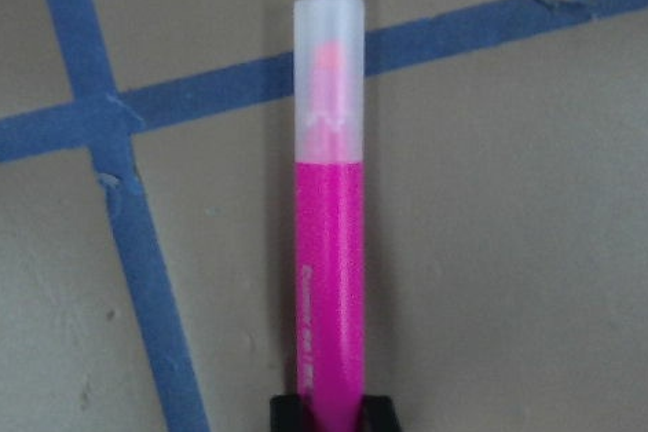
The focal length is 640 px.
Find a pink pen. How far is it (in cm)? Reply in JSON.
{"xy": [328, 55], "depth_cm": 13.8}
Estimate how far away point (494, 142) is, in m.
0.155
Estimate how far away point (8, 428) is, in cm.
16.0
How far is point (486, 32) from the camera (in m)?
0.151
